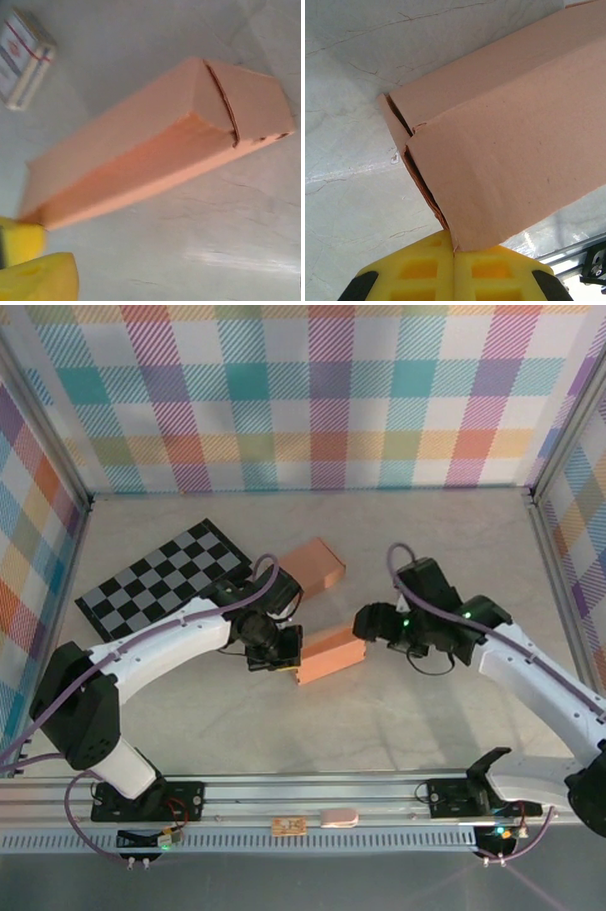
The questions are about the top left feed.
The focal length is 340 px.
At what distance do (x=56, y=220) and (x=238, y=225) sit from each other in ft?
0.441

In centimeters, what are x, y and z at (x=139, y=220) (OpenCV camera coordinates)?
(-0.9, 6.4, 31.2)

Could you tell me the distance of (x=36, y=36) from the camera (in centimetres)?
33.5

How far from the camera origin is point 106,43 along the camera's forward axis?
1.019ft

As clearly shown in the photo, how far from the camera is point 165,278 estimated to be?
0.991 ft

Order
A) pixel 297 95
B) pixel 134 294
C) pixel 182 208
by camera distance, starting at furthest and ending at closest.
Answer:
pixel 134 294 > pixel 182 208 > pixel 297 95

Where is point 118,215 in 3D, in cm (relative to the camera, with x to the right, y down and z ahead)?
(-3.0, 6.2, 32.5)

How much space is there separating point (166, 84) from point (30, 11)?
0.281 meters

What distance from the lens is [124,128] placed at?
15.6 centimetres

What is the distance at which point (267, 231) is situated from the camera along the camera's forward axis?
24.4cm

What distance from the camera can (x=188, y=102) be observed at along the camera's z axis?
0.424 ft

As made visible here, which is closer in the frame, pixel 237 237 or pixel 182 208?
pixel 237 237

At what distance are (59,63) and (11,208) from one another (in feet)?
0.615

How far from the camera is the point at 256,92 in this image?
0.181 meters

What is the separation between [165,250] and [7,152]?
23.0cm

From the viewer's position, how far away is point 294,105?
22.3 cm

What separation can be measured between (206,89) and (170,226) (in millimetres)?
179

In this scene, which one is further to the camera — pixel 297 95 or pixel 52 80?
pixel 52 80

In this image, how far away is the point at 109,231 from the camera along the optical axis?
334mm

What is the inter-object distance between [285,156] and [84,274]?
243mm

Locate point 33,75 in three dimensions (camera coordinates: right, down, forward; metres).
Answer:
(-0.120, -0.078, 0.357)

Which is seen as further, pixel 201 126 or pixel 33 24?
pixel 33 24

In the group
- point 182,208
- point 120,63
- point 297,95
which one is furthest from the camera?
point 120,63
